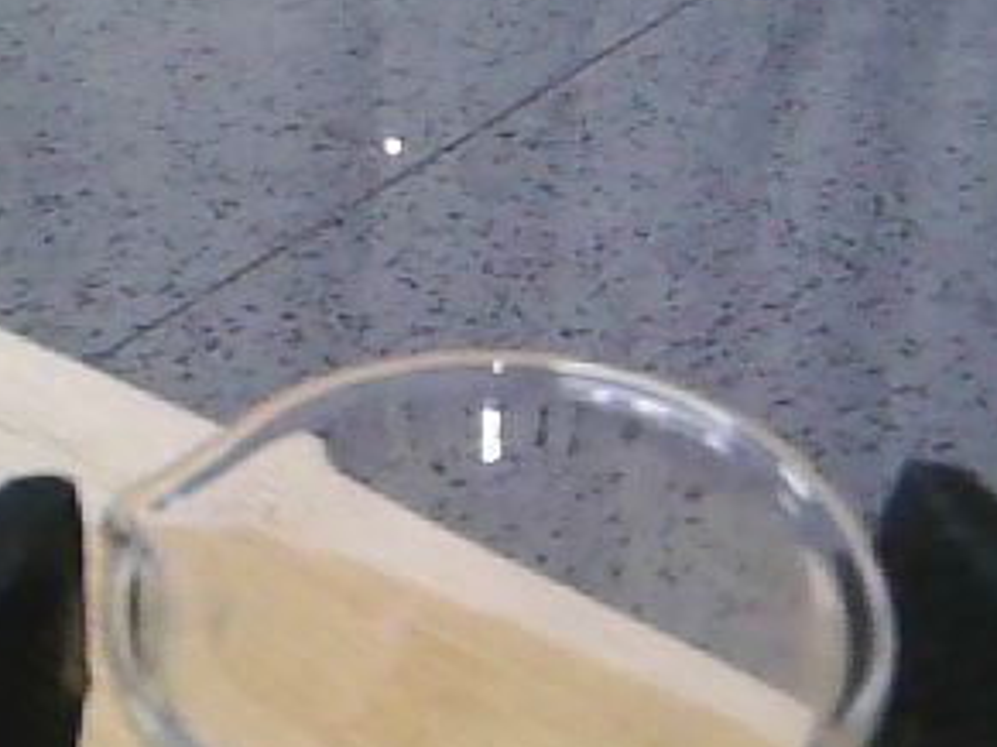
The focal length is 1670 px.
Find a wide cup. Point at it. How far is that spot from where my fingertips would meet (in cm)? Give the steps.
Where the fingertips would meet: at (515, 583), depth ≈ 11.7 cm
Wide cup: at (505, 645), depth ≈ 17.9 cm
Forward = object depth - fingertip depth = 17.9 - 11.7 = 6.2 cm
Right of the fingertips ≈ -0.1 cm
Down from the fingertips ≈ 2.3 cm
Total distance = sqrt(forward^2 + right^2 + down^2) = sqrt(6.2^2 + (-0.1)^2 + 2.3^2) = 6.6 cm
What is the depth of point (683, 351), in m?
0.275
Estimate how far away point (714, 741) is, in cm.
17.1
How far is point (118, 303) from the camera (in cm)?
28.1
